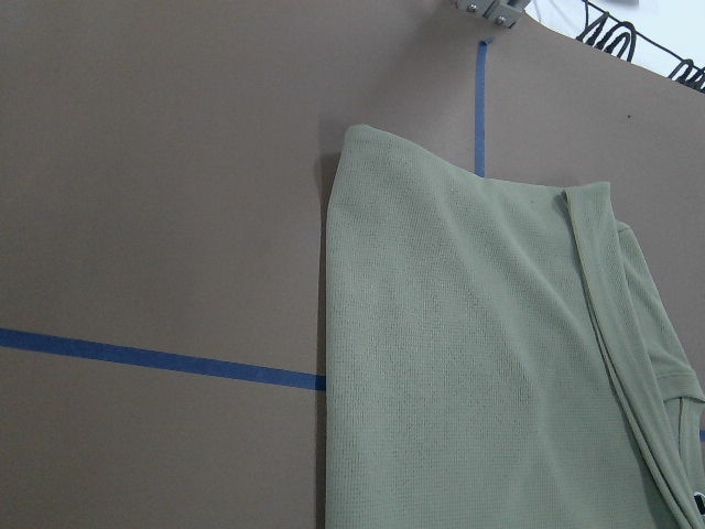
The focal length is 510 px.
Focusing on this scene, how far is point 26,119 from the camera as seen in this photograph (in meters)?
0.325

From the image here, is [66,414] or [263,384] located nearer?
[66,414]

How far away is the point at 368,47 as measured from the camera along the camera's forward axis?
1.461 feet

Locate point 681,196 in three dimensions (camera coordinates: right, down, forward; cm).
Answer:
(34.7, -7.5, 54.0)

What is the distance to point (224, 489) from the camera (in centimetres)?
30.1

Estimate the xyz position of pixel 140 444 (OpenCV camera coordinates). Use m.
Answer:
(-0.122, 0.101, 0.293)

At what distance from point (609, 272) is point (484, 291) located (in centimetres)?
13.3

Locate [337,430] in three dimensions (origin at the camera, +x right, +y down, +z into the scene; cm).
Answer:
(-1.0, 10.5, 33.1)

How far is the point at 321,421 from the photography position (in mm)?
334

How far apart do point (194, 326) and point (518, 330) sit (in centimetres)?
24.6

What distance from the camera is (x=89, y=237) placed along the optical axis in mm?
318

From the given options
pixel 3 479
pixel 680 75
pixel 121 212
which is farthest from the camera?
pixel 680 75

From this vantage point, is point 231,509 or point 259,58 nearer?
point 231,509

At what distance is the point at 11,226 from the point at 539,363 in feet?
1.240

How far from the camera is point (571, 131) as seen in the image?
1.667 feet

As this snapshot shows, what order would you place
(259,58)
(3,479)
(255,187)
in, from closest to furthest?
(3,479)
(255,187)
(259,58)

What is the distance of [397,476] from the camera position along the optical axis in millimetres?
335

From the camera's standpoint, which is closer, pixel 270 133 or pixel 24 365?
pixel 24 365

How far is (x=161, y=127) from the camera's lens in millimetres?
356

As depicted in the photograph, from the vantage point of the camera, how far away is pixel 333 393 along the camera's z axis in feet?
1.107

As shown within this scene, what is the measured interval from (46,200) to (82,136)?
1.97 inches

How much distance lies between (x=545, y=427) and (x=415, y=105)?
0.283m

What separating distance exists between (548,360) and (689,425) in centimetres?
15.1
